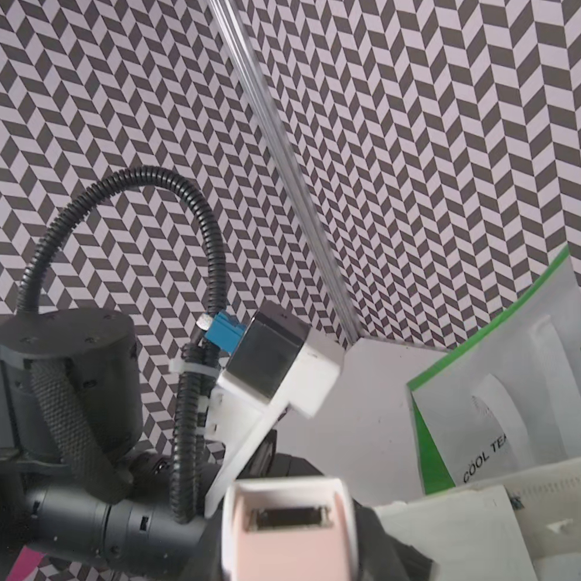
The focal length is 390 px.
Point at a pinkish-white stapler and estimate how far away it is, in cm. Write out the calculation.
Location: (286, 547)
Edges: (220, 559), (358, 559)
Apparent size = 358 - 220 = 138 px
Physical size ≈ 2.7 cm
Depth = focal length * physical size / apparent size = 390 * 2.7 / 138 = 7.6 cm
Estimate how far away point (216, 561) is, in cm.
7.4
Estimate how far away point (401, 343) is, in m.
0.810
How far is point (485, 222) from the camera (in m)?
0.541
